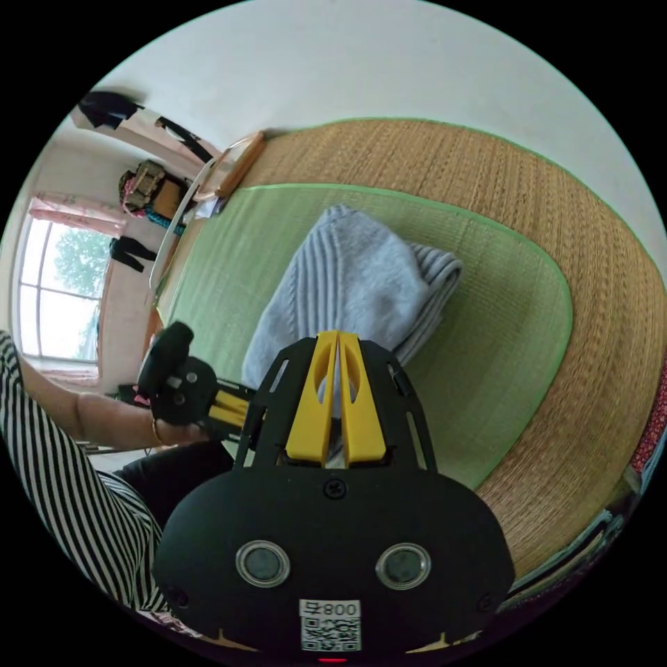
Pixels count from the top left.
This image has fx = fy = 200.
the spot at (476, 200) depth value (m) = 0.20
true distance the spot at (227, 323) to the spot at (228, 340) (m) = 0.04
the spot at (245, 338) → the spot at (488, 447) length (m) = 0.45
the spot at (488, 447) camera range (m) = 0.18
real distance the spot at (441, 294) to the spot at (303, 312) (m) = 0.16
